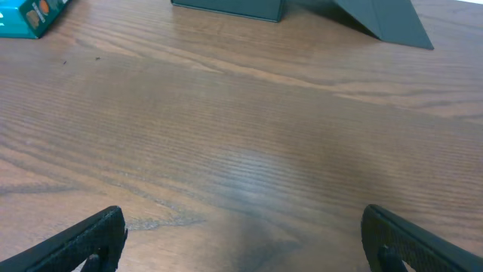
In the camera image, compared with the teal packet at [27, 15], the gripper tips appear lower.
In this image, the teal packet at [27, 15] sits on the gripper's left.
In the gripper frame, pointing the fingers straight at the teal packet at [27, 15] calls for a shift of 10 inches to the left and 3 inches up.
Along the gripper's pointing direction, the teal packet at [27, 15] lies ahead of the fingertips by 10 inches.
